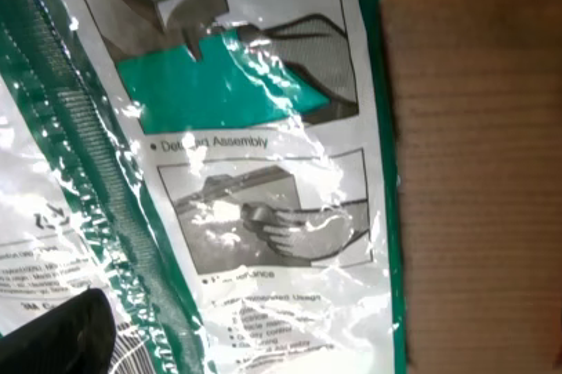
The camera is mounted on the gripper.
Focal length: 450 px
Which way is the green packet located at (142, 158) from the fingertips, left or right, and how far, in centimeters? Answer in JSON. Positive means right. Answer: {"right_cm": -4.4}
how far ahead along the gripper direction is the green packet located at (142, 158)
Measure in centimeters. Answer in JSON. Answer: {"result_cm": 2.5}
